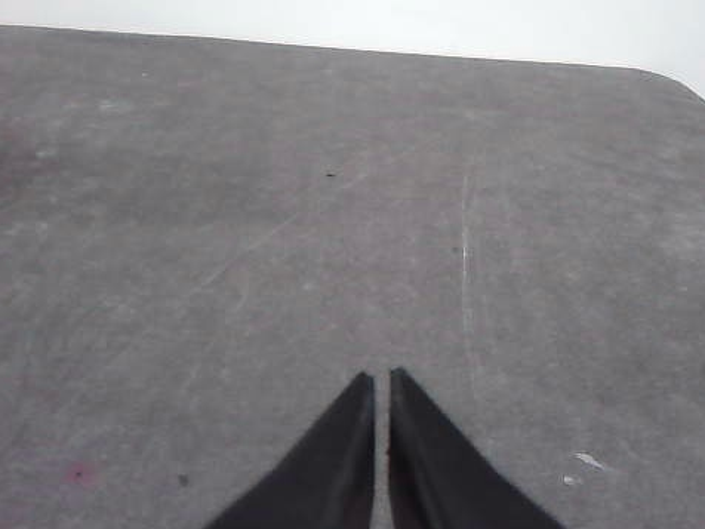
point (479, 311) vs point (439, 517), which is further away
Tell me briefly. Answer: Point (479, 311) is deeper.
point (233, 497) vs point (168, 283), which is further away
Tell me briefly. Answer: Point (168, 283) is deeper.
point (316, 388) vs point (162, 258), which is further away
Tell me briefly. Answer: Point (162, 258) is deeper.
If I'm looking through this camera, how far away is point (126, 301)? Round it. Tell me briefly. Answer: About 33cm.
